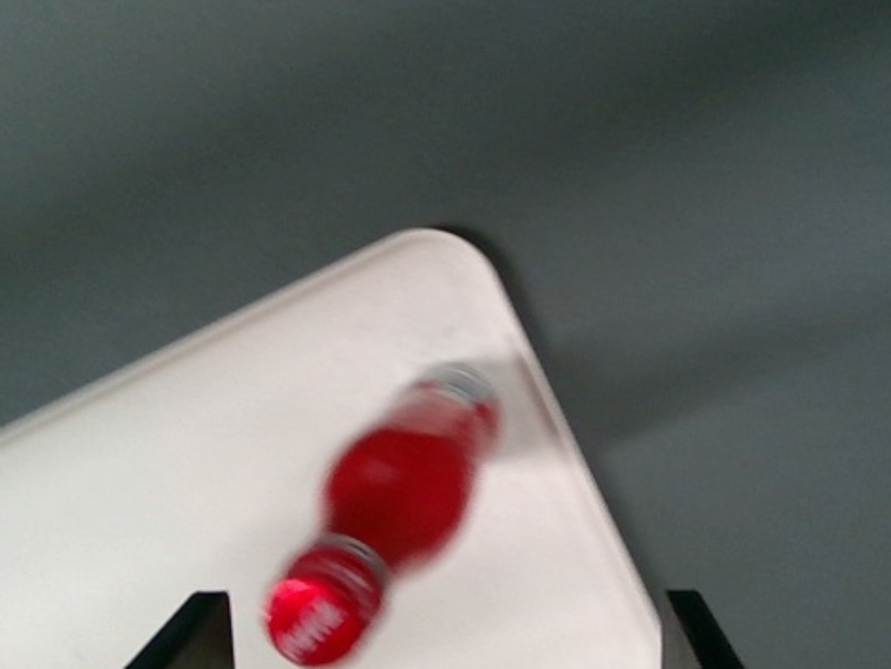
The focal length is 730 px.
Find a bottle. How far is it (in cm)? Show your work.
Position in the image: (397, 488)
Edges: (332, 470), (429, 558)
Size in the image = √((429 - 332)² + (558 - 470)²) = 131 px
True size ≈ 4.1 cm
Distance = focal length · true size / size in the image = 730 · 4.1 / 131 = 22.8 cm
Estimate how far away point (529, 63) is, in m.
0.319
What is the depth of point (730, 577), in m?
0.354
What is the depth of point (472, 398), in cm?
33.1
